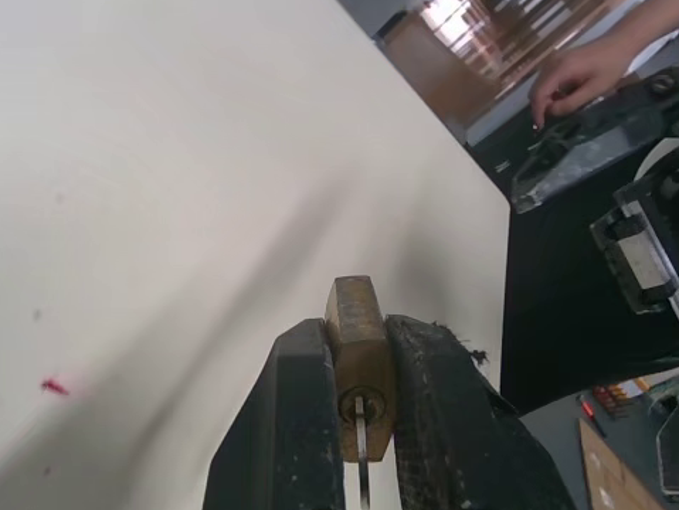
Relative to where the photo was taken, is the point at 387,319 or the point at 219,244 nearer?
the point at 387,319

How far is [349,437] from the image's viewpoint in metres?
0.090

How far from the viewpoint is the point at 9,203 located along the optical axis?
0.159m

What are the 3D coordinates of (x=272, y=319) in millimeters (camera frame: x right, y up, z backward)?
(-26, -26, -218)

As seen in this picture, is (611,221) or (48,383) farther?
(611,221)

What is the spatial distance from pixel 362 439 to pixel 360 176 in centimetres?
29.2

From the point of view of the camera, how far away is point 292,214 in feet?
0.910

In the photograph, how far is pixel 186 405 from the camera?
16.5 centimetres

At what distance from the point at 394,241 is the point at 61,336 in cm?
23.0

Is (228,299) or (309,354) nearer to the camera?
(309,354)

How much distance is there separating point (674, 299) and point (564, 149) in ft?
0.178

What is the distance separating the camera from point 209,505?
6.0 cm

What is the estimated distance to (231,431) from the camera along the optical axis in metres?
0.070

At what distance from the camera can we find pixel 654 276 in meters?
0.167

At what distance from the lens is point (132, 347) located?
0.534ft

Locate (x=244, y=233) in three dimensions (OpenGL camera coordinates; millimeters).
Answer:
(-40, 9, -237)

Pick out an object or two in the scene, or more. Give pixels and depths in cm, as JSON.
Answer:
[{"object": "thin silvery key", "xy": [362, 463], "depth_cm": 8.6}, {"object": "padlock", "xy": [359, 354], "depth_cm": 9.0}]
